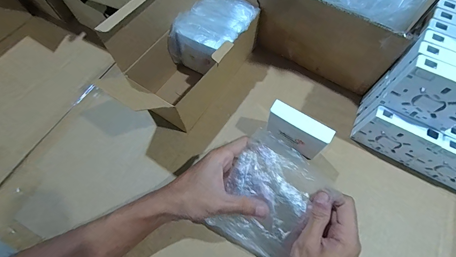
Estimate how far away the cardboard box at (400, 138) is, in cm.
37.8
